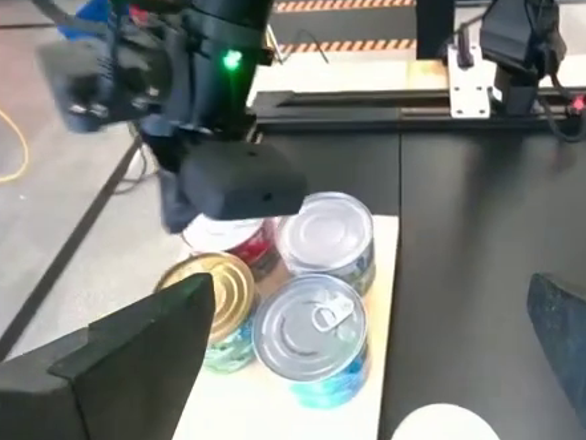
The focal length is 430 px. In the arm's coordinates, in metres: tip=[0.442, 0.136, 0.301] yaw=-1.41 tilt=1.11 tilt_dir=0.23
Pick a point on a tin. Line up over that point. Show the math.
Tin: at (311, 348)
Spot straight below the gripper: below the image
Offset right in the image ≈ -0.054 m
Offset up in the image ≈ 0.080 m
Image right, in the arm's axes = (cos(yaw), sin(yaw)) = (cos(-1.41), sin(-1.41)) = (0.160, -0.987)
Image up, in the arm's axes = (-sin(yaw), cos(yaw)) = (0.987, 0.160)
Move = offset right * image right + offset up * image up = -0.054 * (0.160, -0.987) + 0.080 * (0.987, 0.160) = (0.070, 0.066) m
Goal = tip + move = (0.442, 0.136) + (0.070, 0.066) = (0.512, 0.202) m
Distance to move = sqrt(0.070^2 + 0.066^2) = 0.096 m
Lined up already (within 0.02 m)? 0.096 >= 0.02, so no
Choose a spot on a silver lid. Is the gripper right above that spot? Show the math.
Silver lid: at (211, 235)
Spot straight below the gripper: below the image
Offset right in the image ≈ -0.148 m
Offset up in the image ≈ 0.191 m
Image right, in the arm's axes = (cos(yaw), sin(yaw)) = (cos(-1.41), sin(-1.41)) = (0.160, -0.987)
Image up, in the arm's axes = (-sin(yaw), cos(yaw)) = (0.987, 0.160)
Move = offset right * image right + offset up * image up = -0.148 * (0.160, -0.987) + 0.191 * (0.987, 0.160) = (0.165, 0.177) m
Goal = tip + move = (0.442, 0.136) + (0.165, 0.177) = (0.607, 0.313) m
Distance to move = sqrt(0.165^2 + 0.177^2) = 0.242 m
Lined up (within 0.02 m)? 0.242 >= 0.02, so no
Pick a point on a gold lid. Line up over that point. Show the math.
Gold lid: at (229, 271)
Spot straight below the gripper: below the image
Offset right in the image ≈ -0.124 m
Offset up in the image ≈ 0.149 m
Image right, in the arm's axes = (cos(yaw), sin(yaw)) = (cos(-1.41), sin(-1.41)) = (0.160, -0.987)
Image up, in the arm's axes = (-sin(yaw), cos(yaw)) = (0.987, 0.160)
Move = offset right * image right + offset up * image up = -0.124 * (0.160, -0.987) + 0.149 * (0.987, 0.160) = (0.127, 0.146) m
Goal = tip + move = (0.442, 0.136) + (0.127, 0.146) = (0.569, 0.282) m
Distance to move = sqrt(0.127^2 + 0.146^2) = 0.194 m
Lined up already (within 0.02 m)? 0.194 >= 0.02, so no
